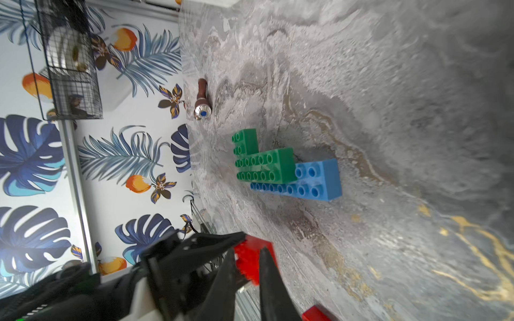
1. Is the green brick at column 270, row 166 too wide to grasp if the fingers open to 4 cm? Yes or no?
no
2. In camera terms, the target is the green brick at column 270, row 166: what left/right, up/down and forward/back move should the blue brick at column 318, row 183 make to get there? (Unit: centimetres) A rough figure will do.
4 left, 1 up, 3 forward
